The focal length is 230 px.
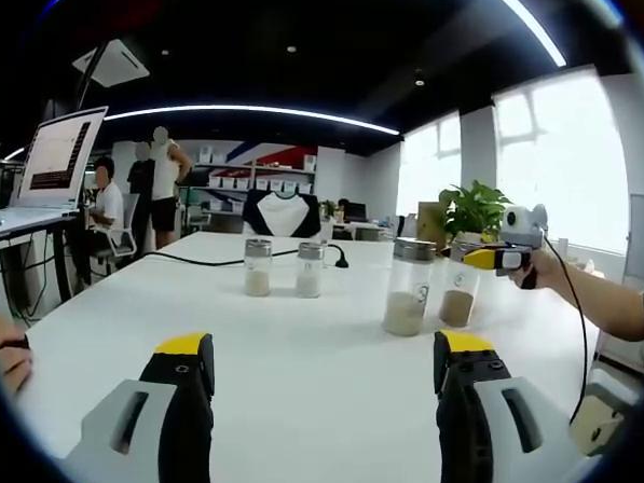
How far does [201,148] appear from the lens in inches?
170.71

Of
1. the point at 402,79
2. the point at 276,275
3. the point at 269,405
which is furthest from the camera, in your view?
the point at 402,79

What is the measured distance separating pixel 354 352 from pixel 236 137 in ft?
17.726

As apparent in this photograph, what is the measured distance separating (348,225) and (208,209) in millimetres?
3331

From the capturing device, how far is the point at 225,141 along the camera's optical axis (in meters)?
4.594

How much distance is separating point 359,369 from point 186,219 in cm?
394.1

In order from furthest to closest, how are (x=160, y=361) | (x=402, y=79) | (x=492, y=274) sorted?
(x=402, y=79) → (x=492, y=274) → (x=160, y=361)

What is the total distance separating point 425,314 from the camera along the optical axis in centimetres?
32.8

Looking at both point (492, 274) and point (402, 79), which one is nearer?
point (492, 274)

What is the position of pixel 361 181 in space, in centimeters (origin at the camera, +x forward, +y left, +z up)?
(527.6, -95.3, 143.1)

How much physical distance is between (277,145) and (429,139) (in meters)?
3.307

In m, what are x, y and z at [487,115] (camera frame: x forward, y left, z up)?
(1.997, -2.093, 1.585)

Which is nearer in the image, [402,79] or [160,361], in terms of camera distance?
[160,361]

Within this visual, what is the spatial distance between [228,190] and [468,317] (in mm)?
5149

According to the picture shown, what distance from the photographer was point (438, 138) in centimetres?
301.8

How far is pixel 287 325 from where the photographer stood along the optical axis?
27.5 centimetres

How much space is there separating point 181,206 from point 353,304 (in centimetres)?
427.1

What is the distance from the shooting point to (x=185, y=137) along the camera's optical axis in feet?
13.710

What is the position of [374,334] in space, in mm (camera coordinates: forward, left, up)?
(265, -66, -118)

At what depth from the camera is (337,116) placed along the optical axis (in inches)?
137.19

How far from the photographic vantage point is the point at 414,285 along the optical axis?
25.2 cm

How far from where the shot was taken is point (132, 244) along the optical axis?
159.1cm

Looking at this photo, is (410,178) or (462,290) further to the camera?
(410,178)
